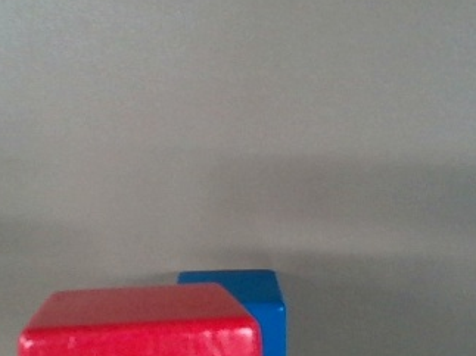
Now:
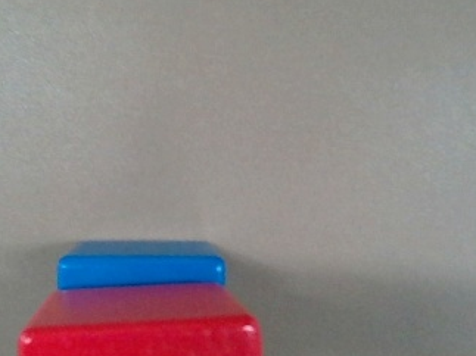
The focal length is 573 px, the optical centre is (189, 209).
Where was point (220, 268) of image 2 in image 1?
[281, 310]
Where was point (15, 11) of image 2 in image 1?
[123, 106]
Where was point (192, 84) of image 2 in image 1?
[259, 155]
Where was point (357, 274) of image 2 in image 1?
[389, 291]
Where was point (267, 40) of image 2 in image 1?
[317, 117]
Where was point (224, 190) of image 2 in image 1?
[285, 232]
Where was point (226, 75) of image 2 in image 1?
[285, 146]
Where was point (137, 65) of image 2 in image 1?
[217, 142]
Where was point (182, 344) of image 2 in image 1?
moved
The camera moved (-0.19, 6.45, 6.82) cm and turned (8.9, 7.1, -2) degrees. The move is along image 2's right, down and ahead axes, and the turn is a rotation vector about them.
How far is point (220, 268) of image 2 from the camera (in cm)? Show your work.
Same point in image 1: (281, 310)
Lens distortion: small
Corrected for the turn = (281, 310) rotated by (-8.9, -7.1, 2) degrees = (206, 405)
Disparity in y = 405 − 268 = 137 px
Pixels from centre = 405 − 209 = 196 px
Depth = (focal length × move down − pixels from centre × move ahead) ÷ disparity = (573 × 6.45 − 196 × 6.82) ÷ 137 = (3695.85 − 1336.72) ÷ 137 = 2359.13 ÷ 137 = 17.2 cm
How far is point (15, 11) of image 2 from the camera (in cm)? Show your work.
Same point in image 1: (123, 106)
Lens distortion: small
Corrected for the turn = (123, 106) rotated by (-8.9, -7.1, 2) degrees = (53, 191)
Disparity in y = 191 − 11 = 180 px
Pixels from centre = 191 − 209 = -18 px
Depth = (focal length × move down − pixels from centre × move ahead) ÷ disparity = (573 × 6.45 − (-18) × 6.82) ÷ 180 = (3695.85 − (-122.76)) ÷ 180 = 3818.61 ÷ 180 = 21.2 cm
